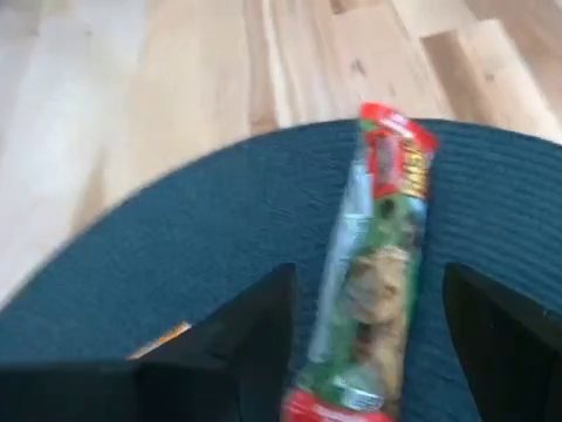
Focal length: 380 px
In camera coordinates, the red-and-green granola bar at pixel (371, 264) has a depth of 5.3 inches.
